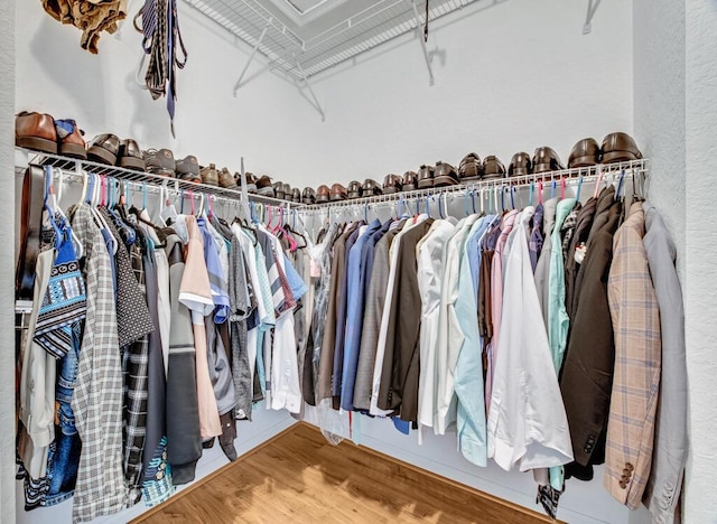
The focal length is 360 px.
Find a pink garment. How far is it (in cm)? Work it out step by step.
Position in the image: (199, 308)
Opposite edges: (191, 216), (211, 438)
Span in the image = √((211 - 191)² + (438 - 216)²) = 223 px
True span ≈ 69.2 cm
Distance = focal length · true span / span in the image = 360 · 69.2 / 223 = 111.7 cm
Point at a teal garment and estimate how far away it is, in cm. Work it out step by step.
Position in the image: (557, 308)
Opposite edges: (557, 489), (564, 198)
Span in the image = √((564 - 557)² + (489 - 198)²) = 291 px
True span ≈ 82.5 cm
Distance = focal length · true span / span in the image = 360 · 82.5 / 291 = 102.1 cm
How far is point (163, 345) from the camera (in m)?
1.081
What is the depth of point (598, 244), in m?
0.960
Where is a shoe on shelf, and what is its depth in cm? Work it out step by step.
Position in the image: (620, 149)
Opposite edges: (603, 147), (641, 152)
Span in the image = √((641 - 603)² + (152 - 147)²) = 38 px
True span ≈ 12.1 cm
Distance = focal length · true span / span in the image = 360 · 12.1 / 38 = 114.6 cm
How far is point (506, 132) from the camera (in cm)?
164.1
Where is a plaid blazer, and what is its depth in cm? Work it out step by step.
Position in the image: (632, 364)
Opposite edges: (630, 507), (636, 203)
Span in the image = √((636 - 630)² + (507 - 203)²) = 304 px
True span ≈ 71.5 cm
Distance = focal length · true span / span in the image = 360 · 71.5 / 304 = 84.7 cm
